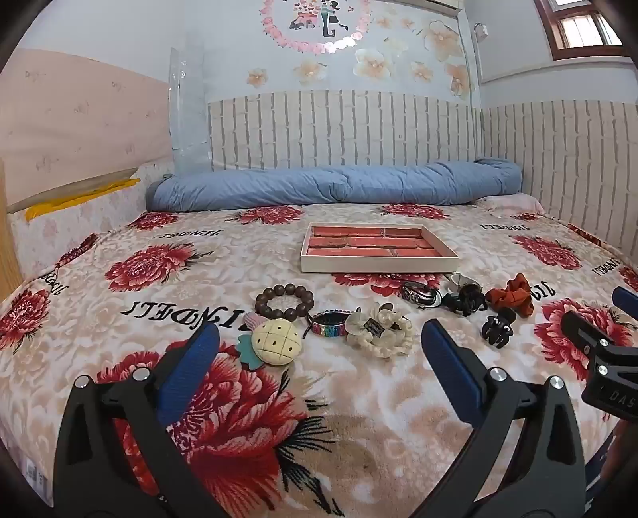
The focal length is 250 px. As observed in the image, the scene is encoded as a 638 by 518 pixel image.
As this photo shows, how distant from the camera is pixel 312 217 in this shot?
0.87 metres

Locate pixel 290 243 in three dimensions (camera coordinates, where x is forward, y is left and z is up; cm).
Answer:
(63.7, 7.3, 2.7)

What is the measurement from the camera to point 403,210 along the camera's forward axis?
964 mm

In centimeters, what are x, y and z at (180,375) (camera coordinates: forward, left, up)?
(7.2, 5.0, -4.5)

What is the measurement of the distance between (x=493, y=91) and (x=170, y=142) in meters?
2.13

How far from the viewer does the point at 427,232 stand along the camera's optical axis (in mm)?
637

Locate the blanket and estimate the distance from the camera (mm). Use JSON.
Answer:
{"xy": [359, 418], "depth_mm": 192}

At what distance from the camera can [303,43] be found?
1107 mm

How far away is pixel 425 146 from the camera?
4.548 feet

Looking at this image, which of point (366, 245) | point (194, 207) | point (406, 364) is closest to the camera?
point (406, 364)

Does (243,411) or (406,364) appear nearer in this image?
(243,411)

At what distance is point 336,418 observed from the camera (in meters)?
0.19

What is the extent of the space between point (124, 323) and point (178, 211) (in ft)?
2.96

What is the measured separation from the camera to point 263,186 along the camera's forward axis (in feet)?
3.45

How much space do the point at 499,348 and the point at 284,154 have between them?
1.44 m

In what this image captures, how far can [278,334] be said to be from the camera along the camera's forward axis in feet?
0.88

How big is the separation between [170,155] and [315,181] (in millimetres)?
960

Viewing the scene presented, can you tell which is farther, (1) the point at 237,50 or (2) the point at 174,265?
(1) the point at 237,50
